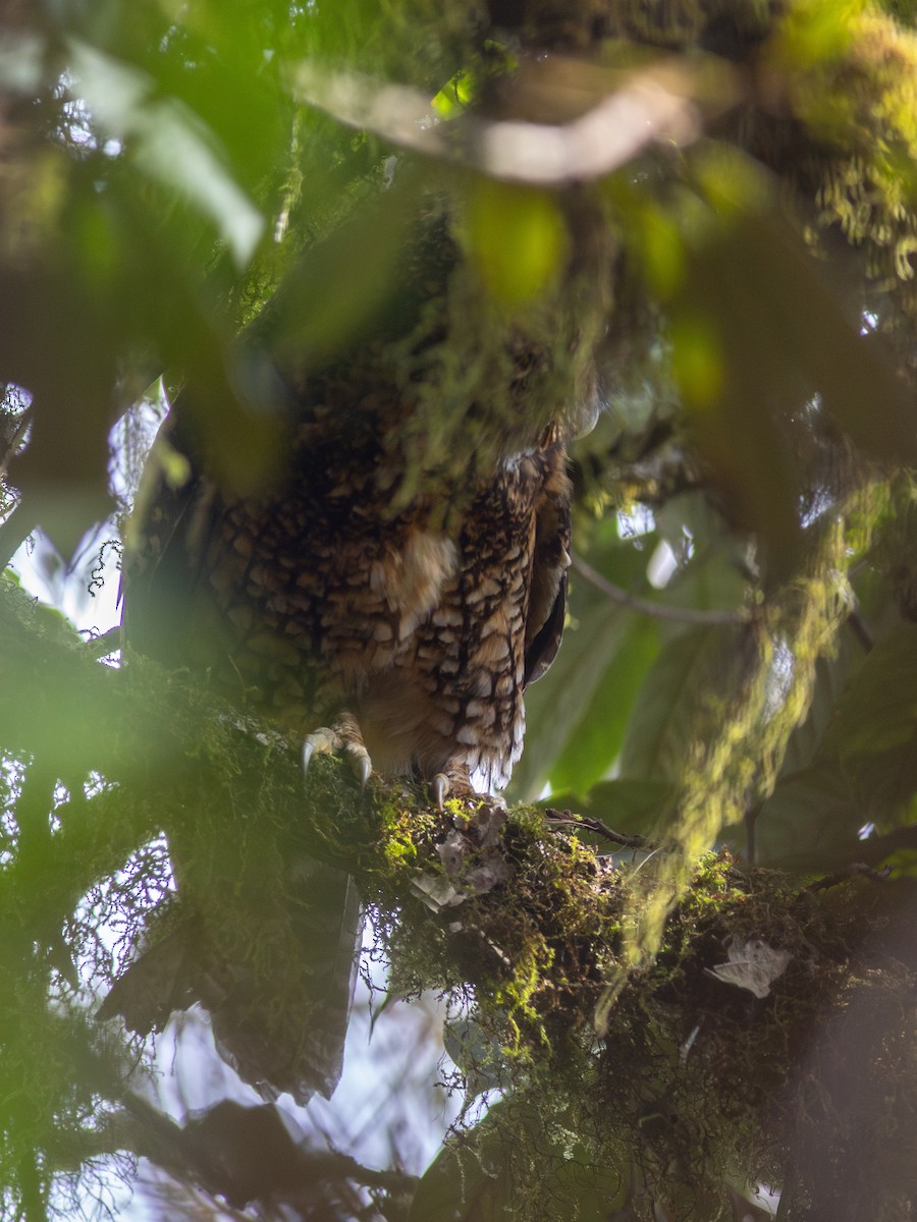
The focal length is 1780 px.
Query: Do you know how wide the owl at (354, 606) is (centimeters)? Leave out the unit.
Result: 20.1
Query: Which sits in front relative to the camera, the twig at (655, 606) or the owl at (354, 606)?
Result: owl
Query: To grasp the twig at (655, 606), what opening width is needed (centimeters)? Leave out the unit.
Result: 0.7
